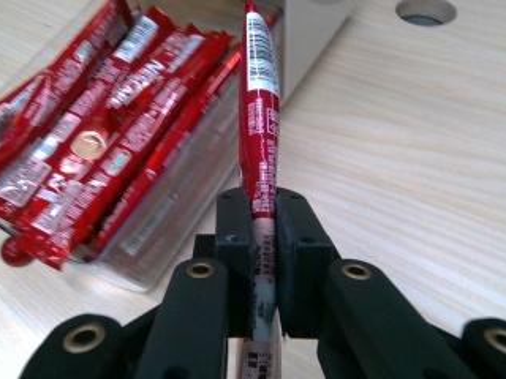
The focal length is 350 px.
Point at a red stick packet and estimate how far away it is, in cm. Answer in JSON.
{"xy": [65, 76], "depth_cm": 18.7}
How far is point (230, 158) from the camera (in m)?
0.201
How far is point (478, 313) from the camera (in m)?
0.164
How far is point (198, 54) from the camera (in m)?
0.184
